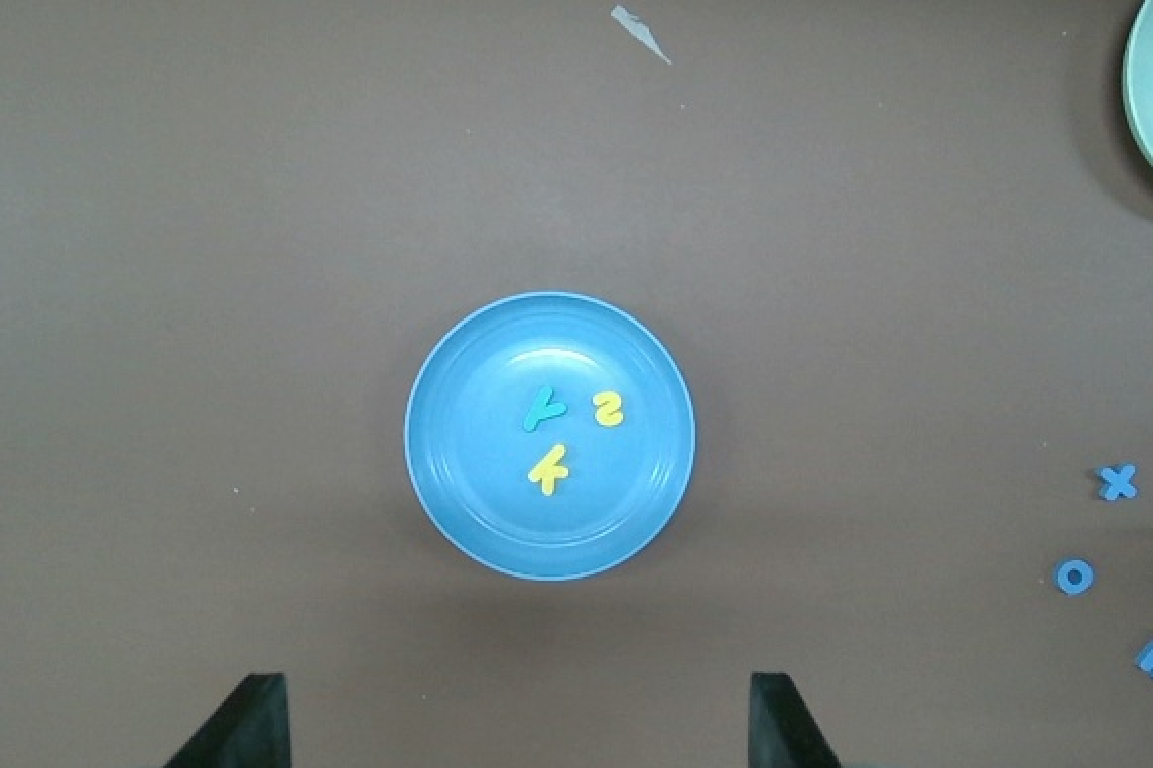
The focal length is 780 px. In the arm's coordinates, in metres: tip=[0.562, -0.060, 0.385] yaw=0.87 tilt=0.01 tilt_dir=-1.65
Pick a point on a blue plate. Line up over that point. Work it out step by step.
Blue plate: at (549, 432)
Going straight down, the gripper lands at: (561, 433)
Gap right in the image ≈ -0.008 m
Gap up in the image ≈ 0.001 m
Image right, in the arm's axes = (cos(yaw), sin(yaw)) = (cos(0.87), sin(0.87)) = (0.645, 0.764)
Image up, in the arm's axes = (-sin(yaw), cos(yaw)) = (-0.764, 0.645)
Move = gap right · image right + gap up · image up = -0.008 · (0.645, 0.764) + 0.001 · (-0.764, 0.645) = (-0.006, -0.005) m
Goal = tip + move = (0.562, -0.060) + (-0.006, -0.005) = (0.556, -0.065) m
Distance to move = √((-0.006)² + (-0.005)²) = 0.008 m
Lined up already (within 0.02 m)? 0.008 < 0.02, so yes
